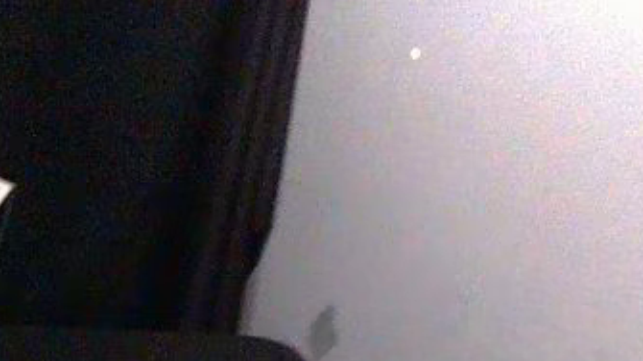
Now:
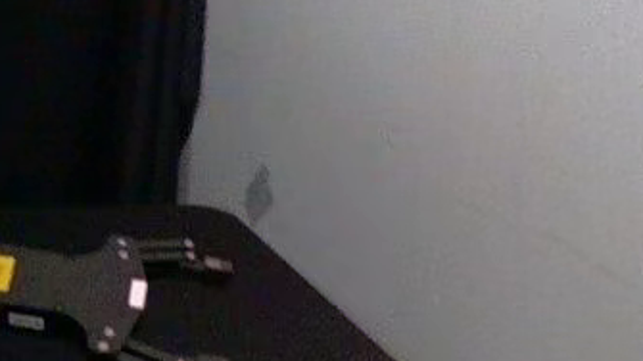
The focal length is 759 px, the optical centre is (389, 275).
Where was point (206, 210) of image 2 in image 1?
[269, 343]
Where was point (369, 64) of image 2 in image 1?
[447, 217]
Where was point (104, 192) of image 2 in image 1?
[169, 314]
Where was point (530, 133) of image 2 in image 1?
[619, 313]
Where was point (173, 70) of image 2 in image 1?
[250, 199]
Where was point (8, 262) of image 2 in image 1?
out of view
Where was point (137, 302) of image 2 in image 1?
out of view
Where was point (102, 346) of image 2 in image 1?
out of view
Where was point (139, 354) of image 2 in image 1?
out of view
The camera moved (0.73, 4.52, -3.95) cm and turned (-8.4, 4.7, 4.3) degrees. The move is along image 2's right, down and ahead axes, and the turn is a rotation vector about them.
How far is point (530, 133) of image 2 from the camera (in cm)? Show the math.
Same point in image 1: (619, 313)
Lens distortion: small
With the camera's turn undone = (619, 313) rotated by (8.4, -4.7, -4.3) degrees = (551, 187)
Shift in y = 187 - 133 = 54 px
Pixels from centre = 187 - 275 = -88 px
Depth = (focal length * move down - pixels from centre * move ahead) / shift = (759 * 4.52 - (-88) * (-3.95)) / 54 = (3430.68 - 347.6) / 54 = 3083.08 / 54 = 57.1 cm
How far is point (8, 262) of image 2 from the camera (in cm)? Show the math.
Same point in image 1: out of view, so can't triangulate
Depth by eye ≈ 41.7 cm
